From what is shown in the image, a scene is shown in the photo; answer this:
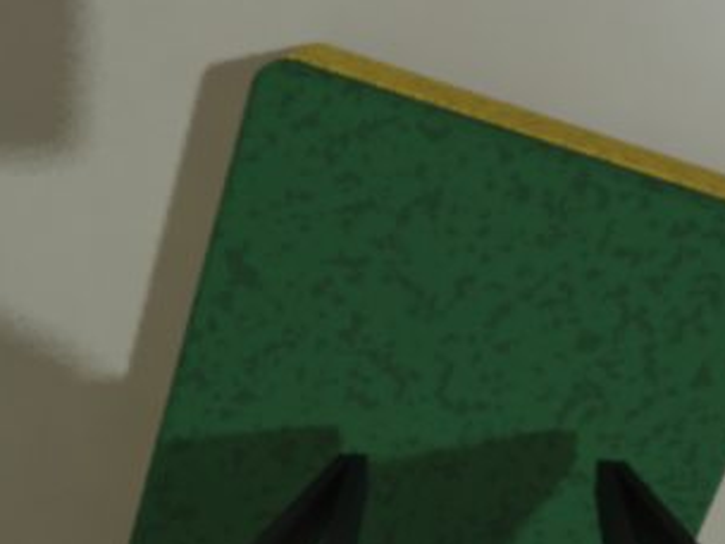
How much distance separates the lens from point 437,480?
11.2cm

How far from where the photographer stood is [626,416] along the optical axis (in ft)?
0.349

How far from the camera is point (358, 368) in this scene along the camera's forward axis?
0.355 ft

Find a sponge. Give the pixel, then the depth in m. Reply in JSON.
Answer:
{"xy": [461, 402], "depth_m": 0.108}

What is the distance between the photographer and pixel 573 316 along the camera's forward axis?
0.103 m
